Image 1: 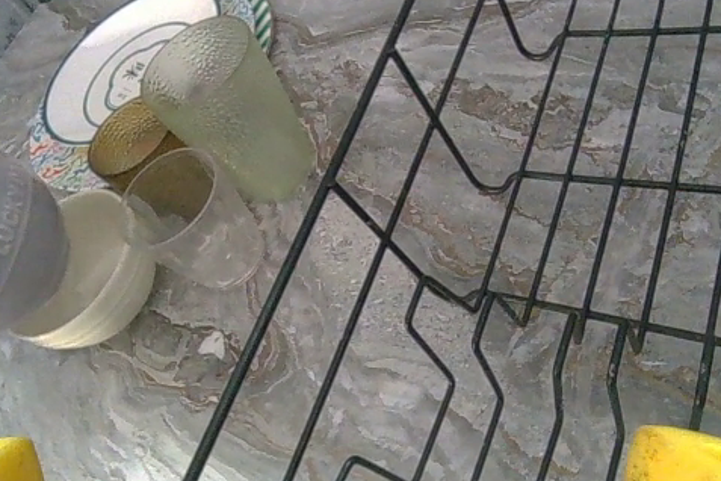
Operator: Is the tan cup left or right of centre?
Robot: left
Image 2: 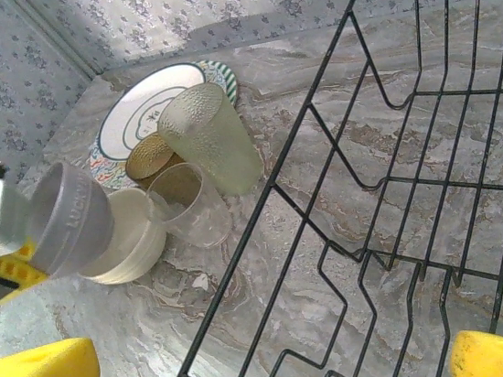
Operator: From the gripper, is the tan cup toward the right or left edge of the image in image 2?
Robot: left
